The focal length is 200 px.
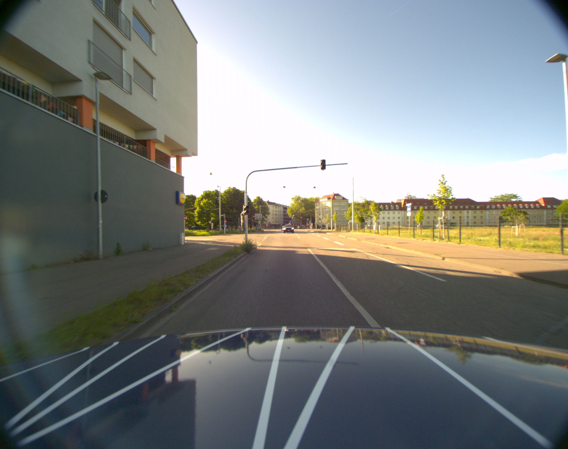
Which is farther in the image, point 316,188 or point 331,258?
point 316,188

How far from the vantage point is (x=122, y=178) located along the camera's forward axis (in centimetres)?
1064

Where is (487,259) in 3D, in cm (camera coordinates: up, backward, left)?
(-159, -896, -913)

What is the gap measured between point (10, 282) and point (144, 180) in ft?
25.2

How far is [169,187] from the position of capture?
1474 cm

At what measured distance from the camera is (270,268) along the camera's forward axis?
782 cm

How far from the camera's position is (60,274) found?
6.68 m

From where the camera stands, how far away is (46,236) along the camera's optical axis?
724cm

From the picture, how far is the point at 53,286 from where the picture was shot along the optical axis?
5.46 meters

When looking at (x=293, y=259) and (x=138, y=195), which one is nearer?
(x=293, y=259)

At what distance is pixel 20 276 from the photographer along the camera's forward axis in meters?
6.49

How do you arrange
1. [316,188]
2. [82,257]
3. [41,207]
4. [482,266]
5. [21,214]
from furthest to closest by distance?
[316,188] > [82,257] > [482,266] > [41,207] > [21,214]

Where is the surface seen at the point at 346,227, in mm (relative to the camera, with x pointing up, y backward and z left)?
(-662, -40893, -12897)

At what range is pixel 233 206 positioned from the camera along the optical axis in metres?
60.4

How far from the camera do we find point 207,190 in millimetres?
58513

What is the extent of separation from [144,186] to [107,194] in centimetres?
259

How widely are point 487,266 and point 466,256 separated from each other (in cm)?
240

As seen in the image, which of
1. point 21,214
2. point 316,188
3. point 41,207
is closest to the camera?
point 21,214

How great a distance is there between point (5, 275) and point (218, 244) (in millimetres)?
11942

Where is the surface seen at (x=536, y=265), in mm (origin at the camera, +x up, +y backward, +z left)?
(-1562, -7655, -9706)

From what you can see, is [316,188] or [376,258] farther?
[316,188]

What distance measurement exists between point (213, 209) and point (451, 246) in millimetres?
42738

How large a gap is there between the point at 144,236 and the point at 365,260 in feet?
41.2
